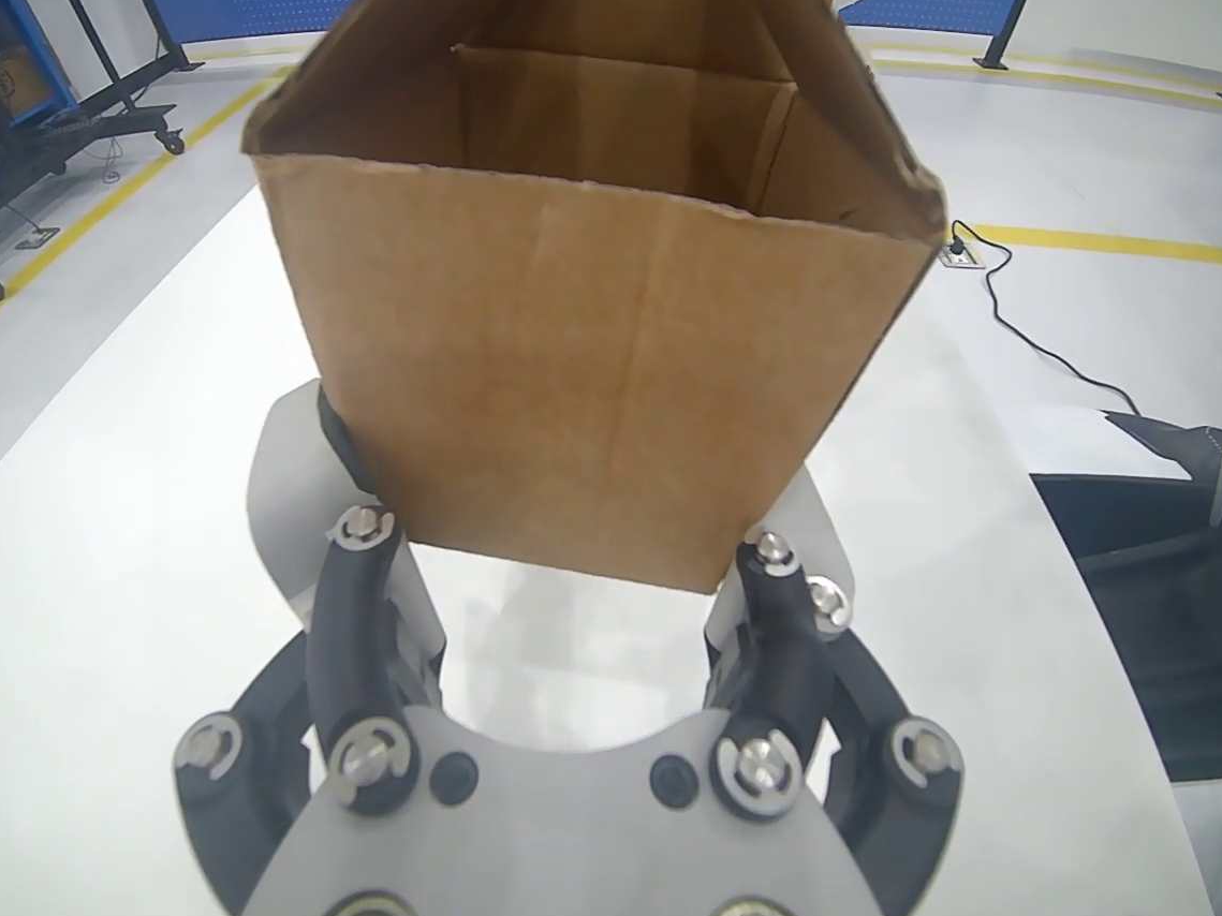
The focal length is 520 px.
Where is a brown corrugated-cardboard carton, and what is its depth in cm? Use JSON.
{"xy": [605, 213], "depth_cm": 5.7}
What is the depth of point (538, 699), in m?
0.21
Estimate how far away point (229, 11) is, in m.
2.64
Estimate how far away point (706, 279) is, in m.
0.06
